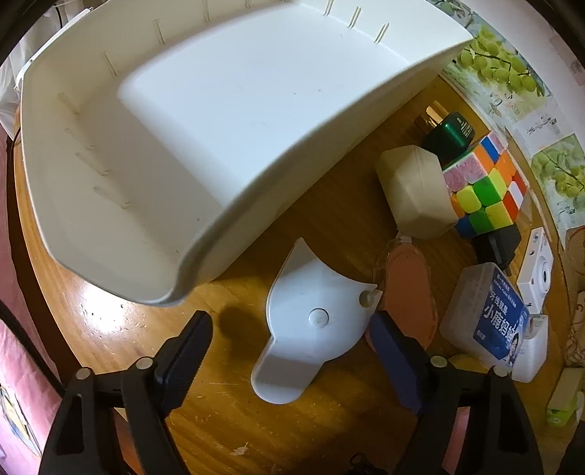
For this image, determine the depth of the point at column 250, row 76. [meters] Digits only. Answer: 0.15
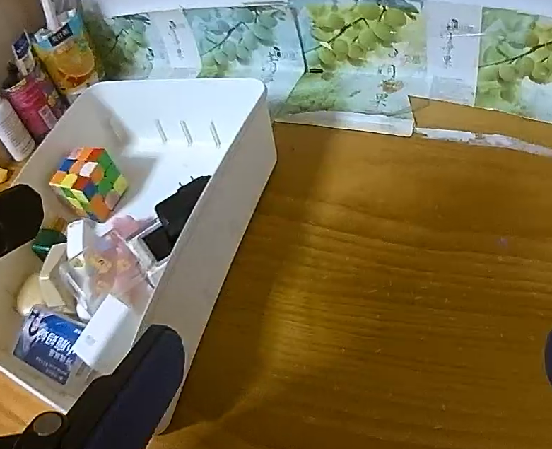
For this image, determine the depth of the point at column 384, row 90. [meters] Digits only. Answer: 0.46
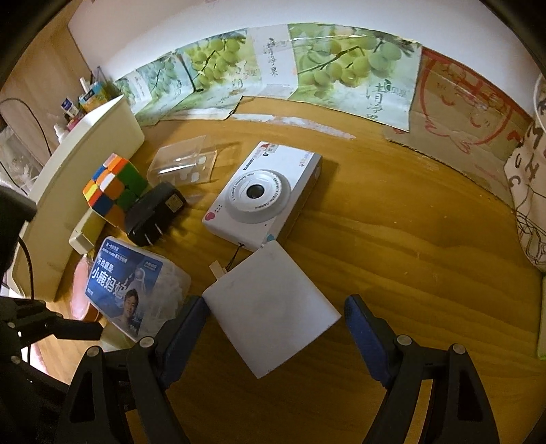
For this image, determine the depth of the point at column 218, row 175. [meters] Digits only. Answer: 0.18
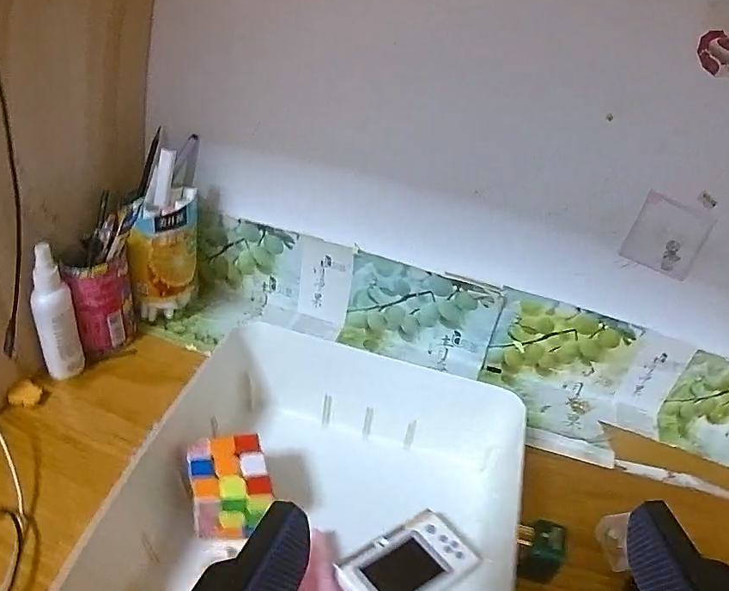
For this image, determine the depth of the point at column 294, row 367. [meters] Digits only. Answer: 0.43
